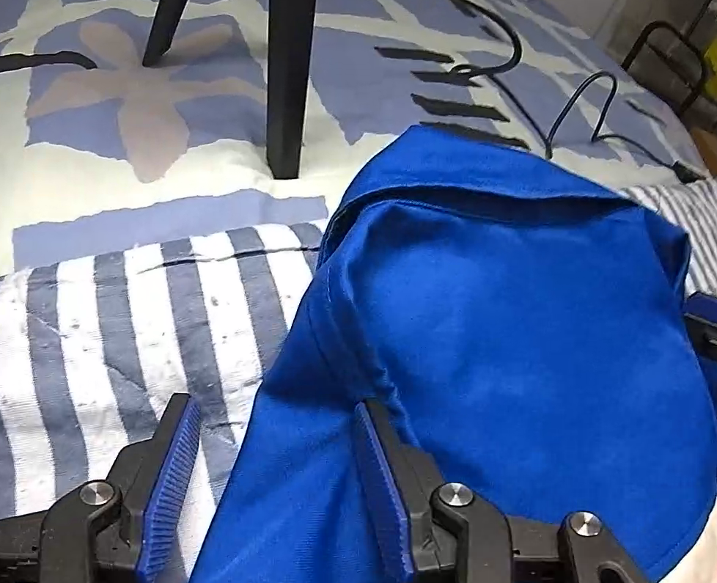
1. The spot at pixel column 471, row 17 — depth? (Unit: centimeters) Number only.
39.1
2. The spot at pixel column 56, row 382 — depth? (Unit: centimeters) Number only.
9.9
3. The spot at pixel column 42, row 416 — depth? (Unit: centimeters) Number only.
9.3
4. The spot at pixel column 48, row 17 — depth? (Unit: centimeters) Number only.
19.4
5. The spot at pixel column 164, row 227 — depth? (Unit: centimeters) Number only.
13.8
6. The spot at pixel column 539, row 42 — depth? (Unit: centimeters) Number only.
42.0
